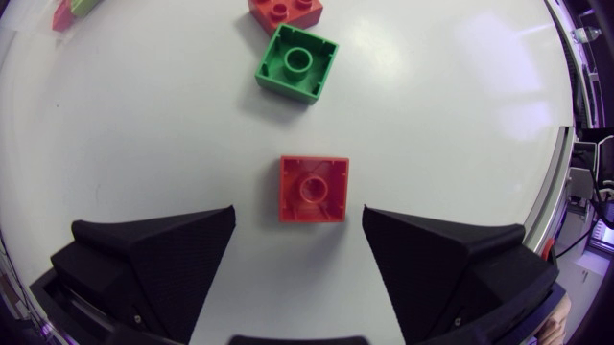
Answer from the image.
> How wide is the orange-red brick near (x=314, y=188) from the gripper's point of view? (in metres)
Approximately 0.032 m.
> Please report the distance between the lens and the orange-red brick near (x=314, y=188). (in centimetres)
Approximately 10.5 cm.
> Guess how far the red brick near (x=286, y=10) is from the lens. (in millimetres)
Approximately 94 mm.
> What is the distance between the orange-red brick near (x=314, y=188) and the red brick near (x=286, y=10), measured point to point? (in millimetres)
Approximately 93 mm.
